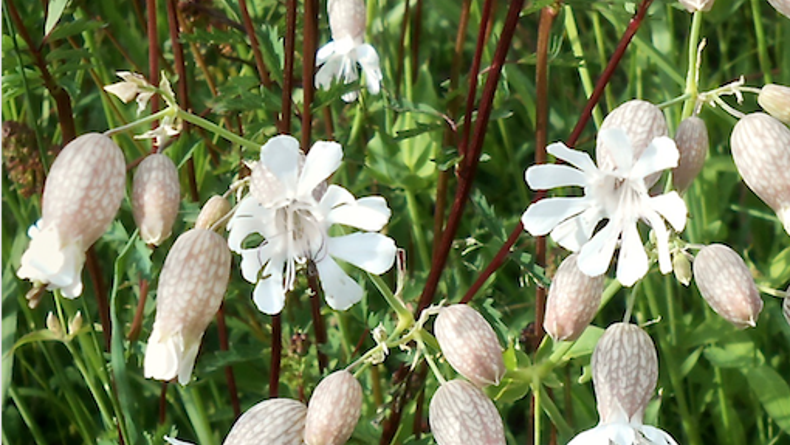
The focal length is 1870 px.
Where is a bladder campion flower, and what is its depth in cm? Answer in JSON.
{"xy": [609, 203], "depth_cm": 22.7}
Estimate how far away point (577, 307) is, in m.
0.23
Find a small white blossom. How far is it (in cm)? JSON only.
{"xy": [305, 225], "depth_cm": 23.0}
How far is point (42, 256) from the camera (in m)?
0.23
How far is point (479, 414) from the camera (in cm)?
23.4
